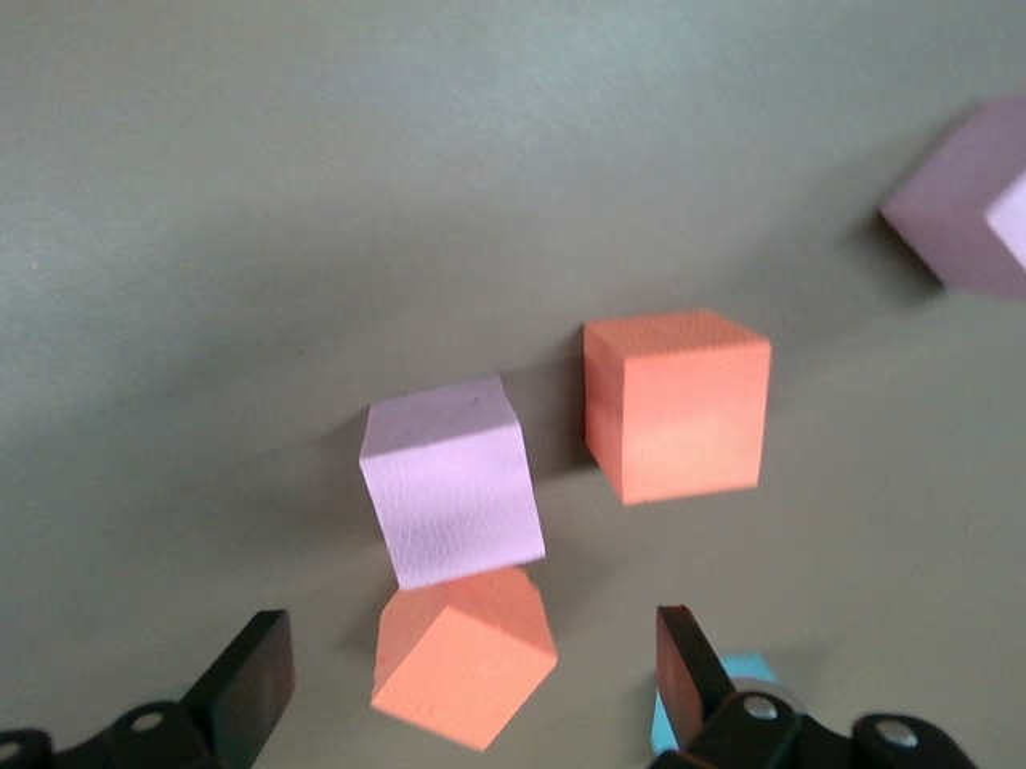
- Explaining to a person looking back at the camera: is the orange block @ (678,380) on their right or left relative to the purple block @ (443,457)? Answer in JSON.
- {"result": "left"}
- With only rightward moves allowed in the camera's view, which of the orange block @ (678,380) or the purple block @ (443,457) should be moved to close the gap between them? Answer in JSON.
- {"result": "the purple block"}
